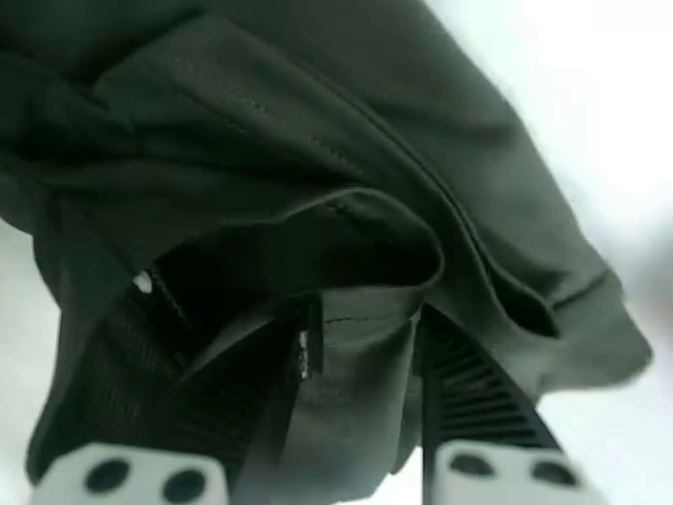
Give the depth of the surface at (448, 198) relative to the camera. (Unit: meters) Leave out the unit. 0.121
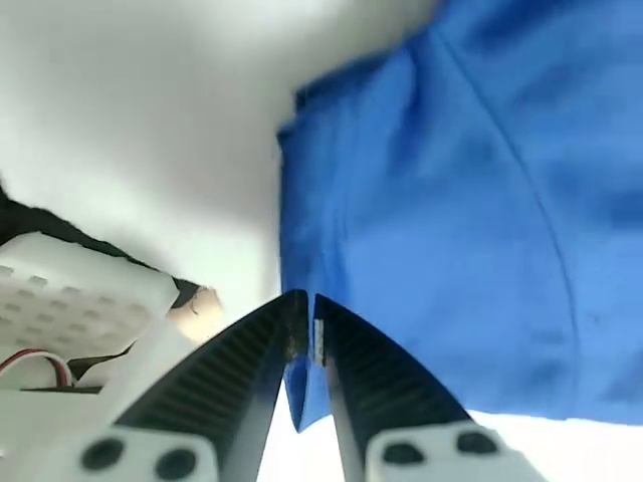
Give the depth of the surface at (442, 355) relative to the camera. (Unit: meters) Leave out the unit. 0.147
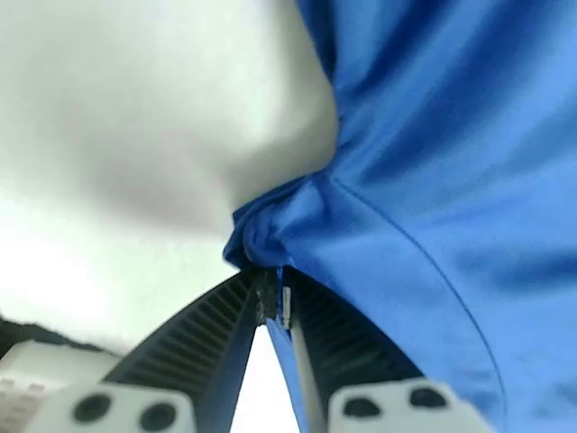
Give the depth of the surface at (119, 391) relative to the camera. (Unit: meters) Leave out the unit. 0.075
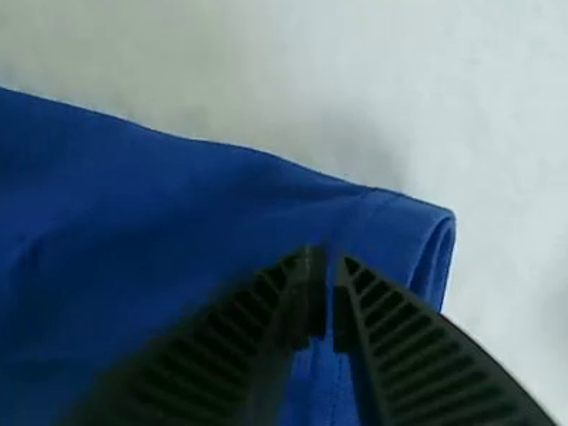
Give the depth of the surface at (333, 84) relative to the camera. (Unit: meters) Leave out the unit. 0.189
